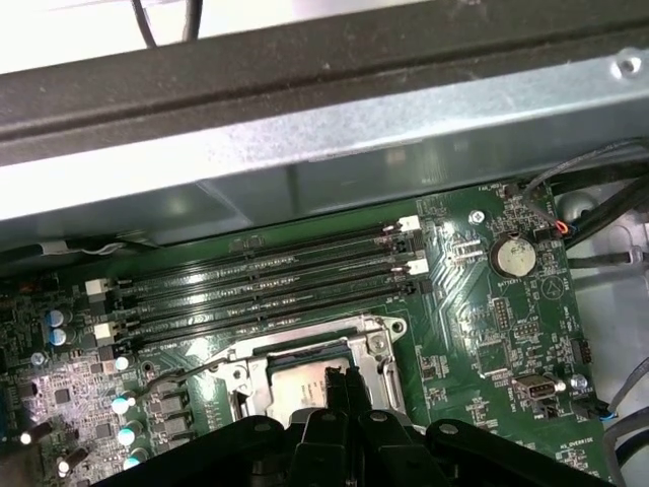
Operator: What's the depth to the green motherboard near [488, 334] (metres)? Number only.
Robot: 0.210
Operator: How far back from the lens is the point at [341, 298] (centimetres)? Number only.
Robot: 20.4
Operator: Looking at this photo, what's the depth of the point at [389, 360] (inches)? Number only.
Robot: 7.9
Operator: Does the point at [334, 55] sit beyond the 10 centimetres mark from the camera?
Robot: nope
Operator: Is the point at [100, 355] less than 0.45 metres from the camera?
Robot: yep
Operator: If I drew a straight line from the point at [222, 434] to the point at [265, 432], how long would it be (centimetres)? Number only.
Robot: 1.1
